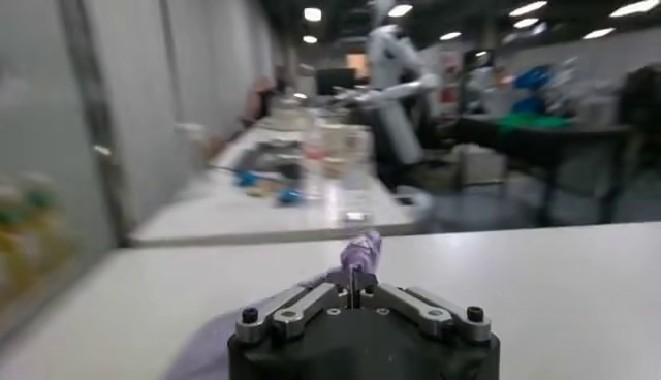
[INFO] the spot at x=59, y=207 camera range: 0.69 metres
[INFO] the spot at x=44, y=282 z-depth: 0.63 metres
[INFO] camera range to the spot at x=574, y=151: 2.35 metres
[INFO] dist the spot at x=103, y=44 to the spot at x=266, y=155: 1.29 metres
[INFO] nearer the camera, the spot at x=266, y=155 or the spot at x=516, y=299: the spot at x=516, y=299
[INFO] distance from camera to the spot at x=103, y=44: 1.87 metres
